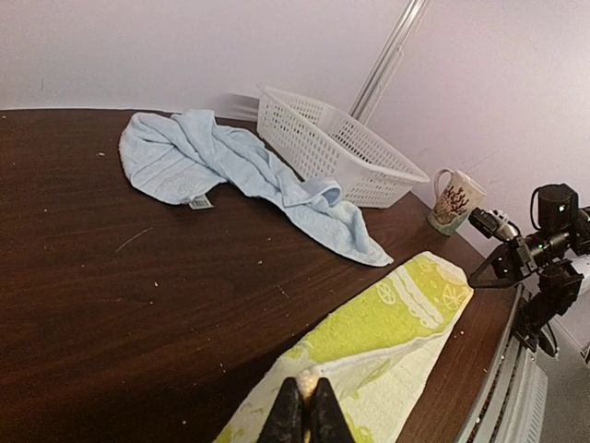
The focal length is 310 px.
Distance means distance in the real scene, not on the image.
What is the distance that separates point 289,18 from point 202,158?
435 mm

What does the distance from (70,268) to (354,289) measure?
313mm

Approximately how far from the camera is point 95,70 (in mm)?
425

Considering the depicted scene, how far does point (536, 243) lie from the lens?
404 mm

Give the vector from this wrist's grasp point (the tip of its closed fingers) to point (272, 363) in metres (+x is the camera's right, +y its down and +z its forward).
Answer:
(-0.027, 0.060, 0.155)

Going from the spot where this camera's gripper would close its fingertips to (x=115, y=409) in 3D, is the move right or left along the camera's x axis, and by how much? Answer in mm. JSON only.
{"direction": "left", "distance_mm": 126}

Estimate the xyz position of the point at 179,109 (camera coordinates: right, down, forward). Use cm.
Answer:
(-26.6, -26.1, 59.9)

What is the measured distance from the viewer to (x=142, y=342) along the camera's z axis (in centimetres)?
20.7

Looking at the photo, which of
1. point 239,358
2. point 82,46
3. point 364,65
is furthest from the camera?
point 364,65

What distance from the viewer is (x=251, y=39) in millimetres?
590

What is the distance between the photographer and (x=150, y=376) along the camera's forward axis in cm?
19.0

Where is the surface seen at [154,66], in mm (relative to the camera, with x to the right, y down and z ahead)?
(-288, -318, 499)

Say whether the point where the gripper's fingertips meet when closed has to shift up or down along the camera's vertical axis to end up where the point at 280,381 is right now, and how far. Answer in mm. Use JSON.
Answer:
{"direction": "down", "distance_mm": 64}

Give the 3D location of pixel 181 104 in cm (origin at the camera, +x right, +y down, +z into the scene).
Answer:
(-26.1, -26.9, 59.4)

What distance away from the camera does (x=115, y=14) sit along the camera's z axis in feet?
1.247

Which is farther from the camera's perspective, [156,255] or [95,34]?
[95,34]

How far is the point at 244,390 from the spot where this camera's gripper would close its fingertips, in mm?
149

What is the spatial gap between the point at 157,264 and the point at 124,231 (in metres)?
0.055

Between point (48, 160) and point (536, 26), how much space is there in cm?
109.8

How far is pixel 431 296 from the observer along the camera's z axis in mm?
423

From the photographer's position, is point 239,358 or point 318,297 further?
point 318,297

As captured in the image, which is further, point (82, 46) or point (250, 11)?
point (250, 11)

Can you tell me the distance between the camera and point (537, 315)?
0.478 meters

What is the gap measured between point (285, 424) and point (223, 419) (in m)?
0.160

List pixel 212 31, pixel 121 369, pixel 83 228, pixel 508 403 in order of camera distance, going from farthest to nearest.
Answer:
pixel 212 31 → pixel 508 403 → pixel 83 228 → pixel 121 369

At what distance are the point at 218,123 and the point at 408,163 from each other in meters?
0.413

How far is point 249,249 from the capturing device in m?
0.351
